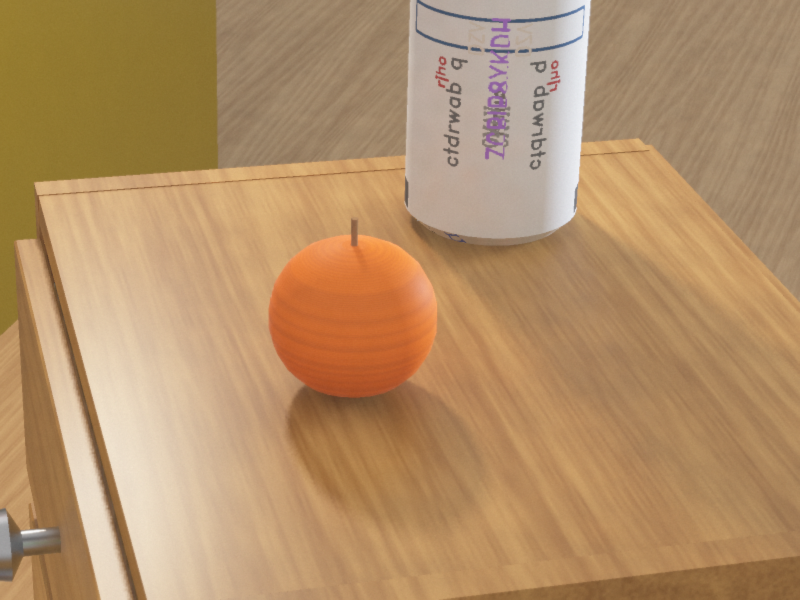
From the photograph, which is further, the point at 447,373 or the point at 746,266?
the point at 746,266

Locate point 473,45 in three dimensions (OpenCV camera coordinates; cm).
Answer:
(2.9, -10.0, 86.1)

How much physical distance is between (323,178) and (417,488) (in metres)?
0.265

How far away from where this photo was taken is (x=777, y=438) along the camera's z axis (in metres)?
0.764

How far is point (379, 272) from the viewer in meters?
0.756

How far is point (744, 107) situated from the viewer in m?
4.007

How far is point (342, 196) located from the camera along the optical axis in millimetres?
945

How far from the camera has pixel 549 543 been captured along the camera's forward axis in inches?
27.51

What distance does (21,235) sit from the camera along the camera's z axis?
203.7 centimetres

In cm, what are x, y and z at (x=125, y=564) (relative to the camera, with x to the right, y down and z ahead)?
(-8.9, 8.6, 71.1)

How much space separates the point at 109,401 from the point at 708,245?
0.272 metres

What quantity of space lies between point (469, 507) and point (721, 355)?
149mm

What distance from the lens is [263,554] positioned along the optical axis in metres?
0.689

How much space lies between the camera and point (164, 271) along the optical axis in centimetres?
87.2

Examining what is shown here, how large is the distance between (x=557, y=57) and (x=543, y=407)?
6.35 inches

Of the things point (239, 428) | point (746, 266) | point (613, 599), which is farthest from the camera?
point (746, 266)

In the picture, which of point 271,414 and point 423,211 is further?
point 423,211

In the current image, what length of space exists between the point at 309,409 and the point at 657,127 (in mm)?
3188

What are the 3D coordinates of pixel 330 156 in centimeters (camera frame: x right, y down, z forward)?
(-11.8, -24.4, 374.4)

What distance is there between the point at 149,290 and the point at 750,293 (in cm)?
23.6

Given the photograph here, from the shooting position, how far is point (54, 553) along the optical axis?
85.9 cm

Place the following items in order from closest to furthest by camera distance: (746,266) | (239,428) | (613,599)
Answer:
(613,599) → (239,428) → (746,266)
